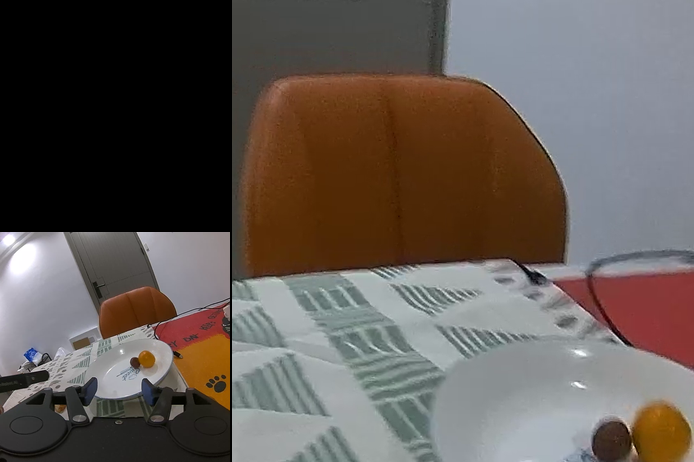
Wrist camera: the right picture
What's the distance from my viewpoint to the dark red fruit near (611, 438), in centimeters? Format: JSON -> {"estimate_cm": 32.0}
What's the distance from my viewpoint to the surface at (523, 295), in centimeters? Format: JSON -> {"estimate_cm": 53.2}
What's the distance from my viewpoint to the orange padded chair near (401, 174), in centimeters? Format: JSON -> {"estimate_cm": 83.5}
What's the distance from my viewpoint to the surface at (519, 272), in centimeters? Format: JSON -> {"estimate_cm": 58.3}
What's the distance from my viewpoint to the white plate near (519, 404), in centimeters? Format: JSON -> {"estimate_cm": 35.5}
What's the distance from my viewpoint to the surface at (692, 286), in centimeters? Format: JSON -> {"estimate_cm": 64.2}
